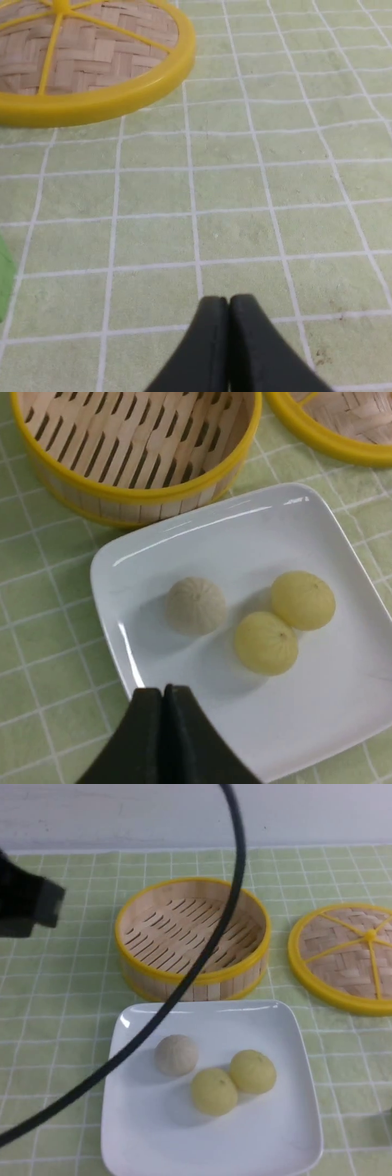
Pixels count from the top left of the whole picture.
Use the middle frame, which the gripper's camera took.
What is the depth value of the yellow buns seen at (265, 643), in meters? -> 0.406 m.
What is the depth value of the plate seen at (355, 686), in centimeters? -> 44.1 cm.
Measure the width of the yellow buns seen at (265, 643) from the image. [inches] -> 2.2 in.
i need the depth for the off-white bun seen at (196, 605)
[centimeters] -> 40.9 cm.
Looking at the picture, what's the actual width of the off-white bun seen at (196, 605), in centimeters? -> 5.1 cm.
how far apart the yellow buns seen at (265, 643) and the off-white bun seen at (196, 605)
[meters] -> 0.065 m.
